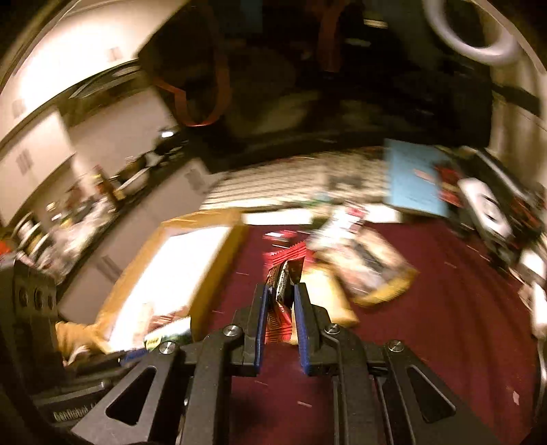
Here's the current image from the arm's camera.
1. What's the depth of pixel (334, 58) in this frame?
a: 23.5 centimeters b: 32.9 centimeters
a
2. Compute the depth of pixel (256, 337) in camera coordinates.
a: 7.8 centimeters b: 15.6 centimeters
a
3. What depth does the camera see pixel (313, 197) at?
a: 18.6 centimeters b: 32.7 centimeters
b
